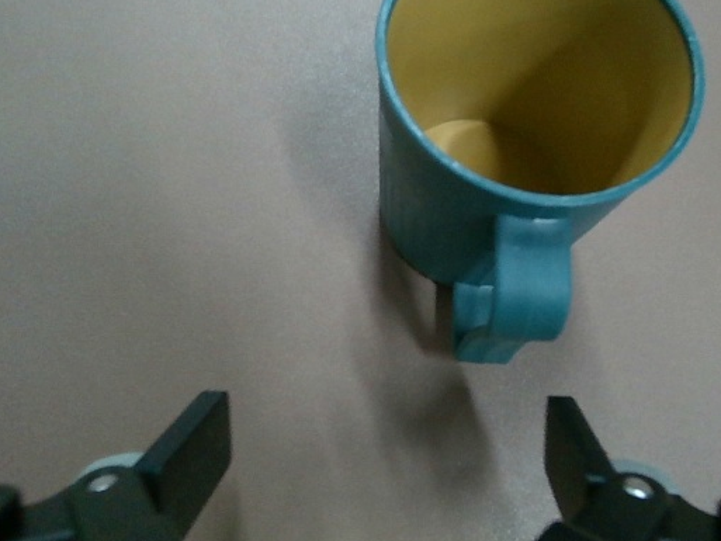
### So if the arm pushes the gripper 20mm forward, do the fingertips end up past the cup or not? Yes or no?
no

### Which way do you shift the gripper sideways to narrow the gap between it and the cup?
right

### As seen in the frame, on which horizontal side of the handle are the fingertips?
left

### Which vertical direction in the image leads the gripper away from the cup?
down

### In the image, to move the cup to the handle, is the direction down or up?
down

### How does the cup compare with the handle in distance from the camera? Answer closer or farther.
farther

